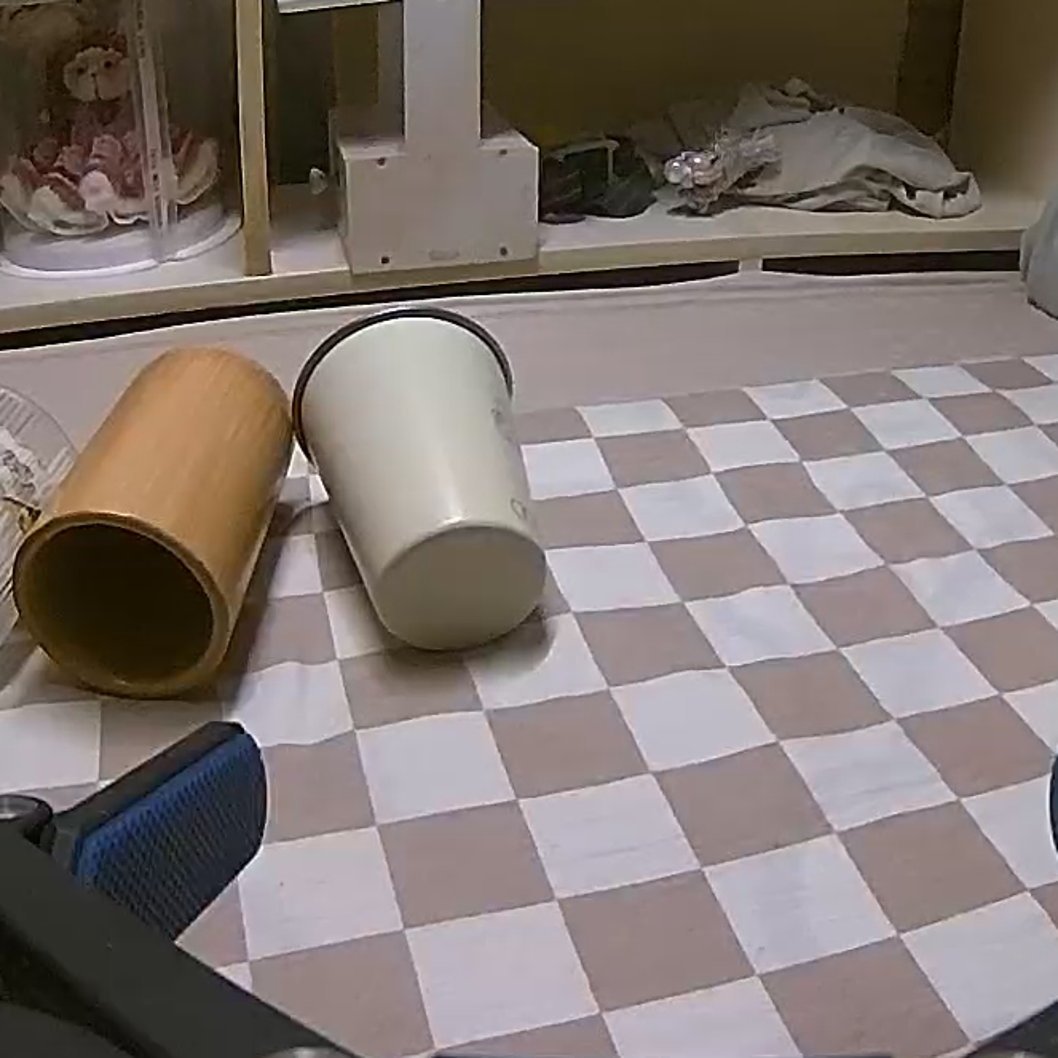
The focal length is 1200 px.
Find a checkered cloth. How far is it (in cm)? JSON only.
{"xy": [736, 808], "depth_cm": 33.0}
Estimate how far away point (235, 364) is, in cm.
41.8
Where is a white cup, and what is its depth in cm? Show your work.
Location: (399, 396)
Opposite edges: (331, 497), (523, 462)
Span in the image = √((523 - 331)² + (497 - 462)²) = 195 px
Actual span ≈ 6.5 cm
Depth = focal length × actual span / span in the image = 1200 × 6.5 / 195 = 40.0 cm
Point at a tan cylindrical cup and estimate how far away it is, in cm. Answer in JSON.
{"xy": [177, 519], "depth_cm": 33.5}
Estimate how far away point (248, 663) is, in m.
0.372
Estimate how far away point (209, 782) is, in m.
0.122
